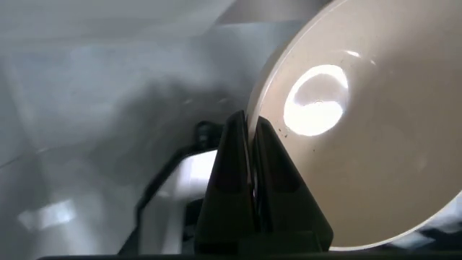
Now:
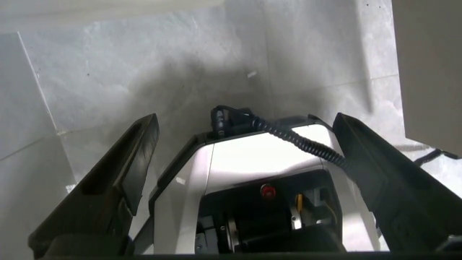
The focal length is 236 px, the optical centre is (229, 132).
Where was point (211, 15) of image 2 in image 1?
[191, 42]
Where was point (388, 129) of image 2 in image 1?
hidden
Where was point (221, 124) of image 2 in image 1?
[204, 137]
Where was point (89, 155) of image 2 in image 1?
[70, 172]
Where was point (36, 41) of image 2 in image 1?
[22, 61]
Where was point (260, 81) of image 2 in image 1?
[236, 100]
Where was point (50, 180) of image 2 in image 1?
[28, 198]
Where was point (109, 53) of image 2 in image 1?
[95, 73]
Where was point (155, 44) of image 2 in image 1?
[139, 66]
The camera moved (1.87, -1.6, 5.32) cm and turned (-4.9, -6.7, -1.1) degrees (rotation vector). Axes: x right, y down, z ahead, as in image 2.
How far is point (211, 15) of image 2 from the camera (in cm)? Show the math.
Same point in image 1: (191, 42)
Lens distortion: small
Without the rotation = (191, 42) rotated by (4.9, 6.7, 1.1) degrees = (220, 19)
Shift in x = 220 − 211 = 9 px, too small to triangulate
Estimated depth ≈ 55.8 cm
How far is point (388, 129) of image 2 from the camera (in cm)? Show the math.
Same point in image 1: hidden, so can't triangulate
Estimated depth ≈ 76.5 cm
